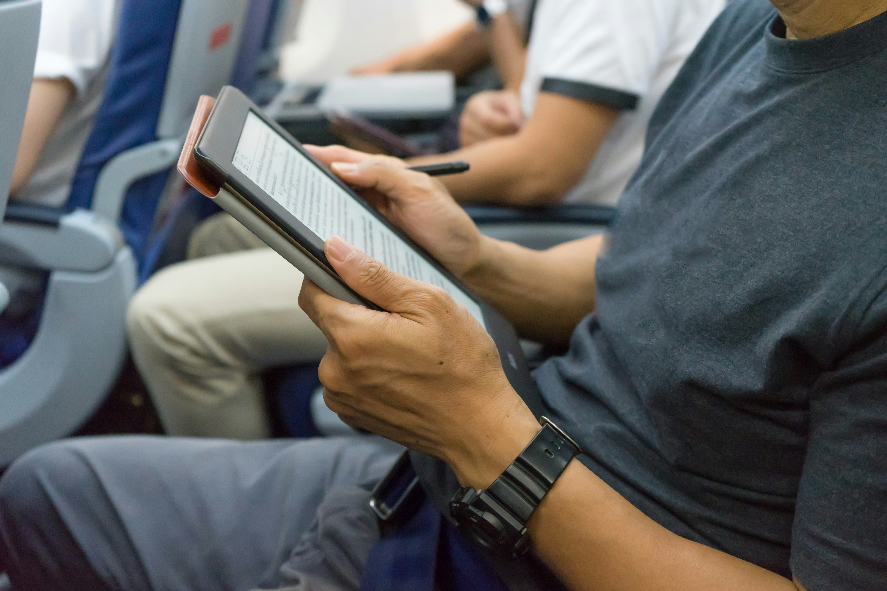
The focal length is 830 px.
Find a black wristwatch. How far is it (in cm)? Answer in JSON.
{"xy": [513, 494], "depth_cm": 41.5}
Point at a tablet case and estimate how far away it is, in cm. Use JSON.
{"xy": [320, 273], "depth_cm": 39.9}
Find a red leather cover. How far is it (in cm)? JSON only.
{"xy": [188, 151], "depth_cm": 36.7}
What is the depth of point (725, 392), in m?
0.409
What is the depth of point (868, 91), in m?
0.406
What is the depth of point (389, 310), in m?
0.414
